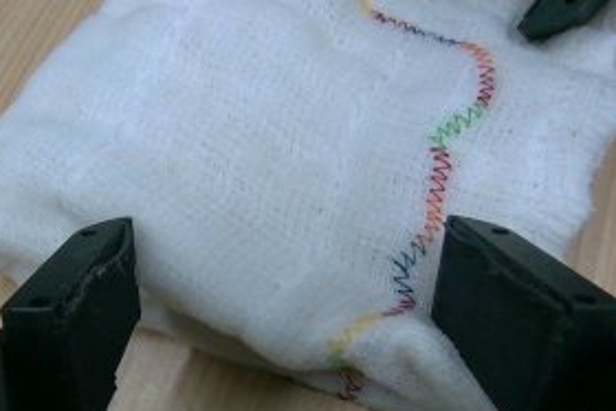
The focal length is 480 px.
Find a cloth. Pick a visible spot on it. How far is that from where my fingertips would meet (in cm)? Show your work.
Where the fingertips would meet: pixel (300, 291), depth ≈ 11.2 cm
Cloth: pixel (287, 126), depth ≈ 10.3 cm
Forward = object depth − fingertip depth = 10.3 − 11.2 = -0.9 cm
Right of the fingertips ≈ -0.4 cm
Down from the fingertips ≈ -3.6 cm
Total distance = √(forward² + right² + down²) = √((-0.9)² + (-0.4)² + (-3.6)²) = 3.7 cm
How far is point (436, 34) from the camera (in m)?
0.119
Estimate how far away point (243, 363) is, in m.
0.116
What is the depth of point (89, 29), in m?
0.122
